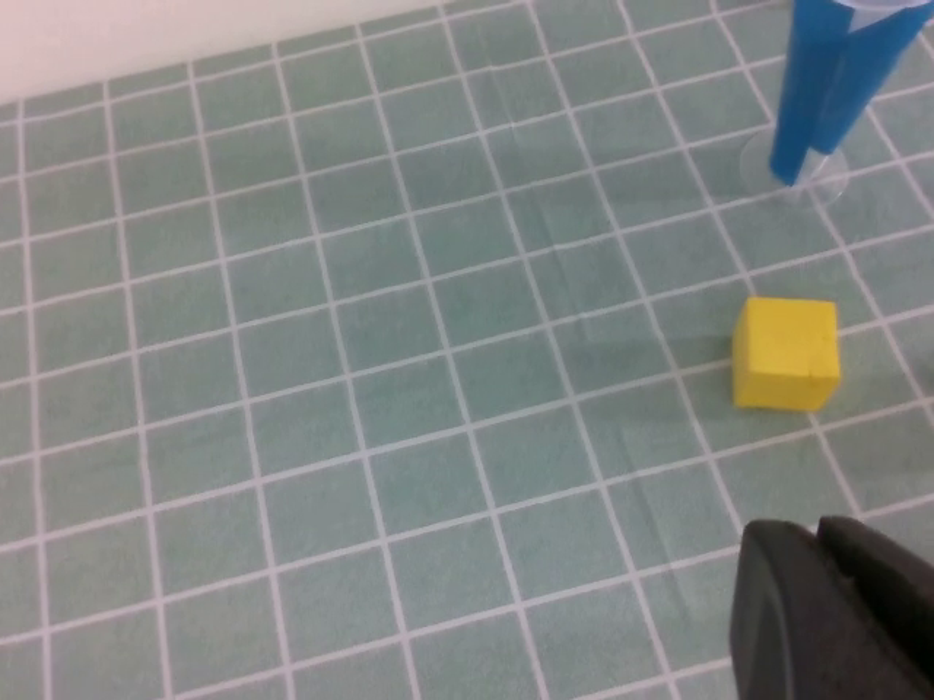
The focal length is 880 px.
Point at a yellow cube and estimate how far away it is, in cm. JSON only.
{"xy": [787, 355], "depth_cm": 37.5}
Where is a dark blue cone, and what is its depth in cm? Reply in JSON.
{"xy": [831, 80], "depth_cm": 37.4}
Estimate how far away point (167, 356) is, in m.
0.440
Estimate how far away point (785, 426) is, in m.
0.400
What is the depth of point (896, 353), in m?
0.413
